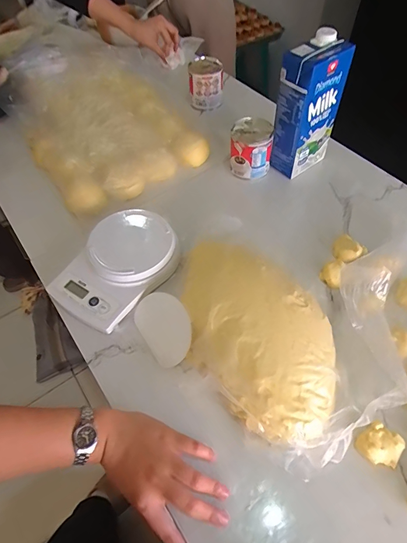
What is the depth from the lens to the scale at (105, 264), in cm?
50.9
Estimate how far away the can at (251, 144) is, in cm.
61.6
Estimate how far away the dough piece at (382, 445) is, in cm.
37.8
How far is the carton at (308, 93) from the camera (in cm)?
57.3
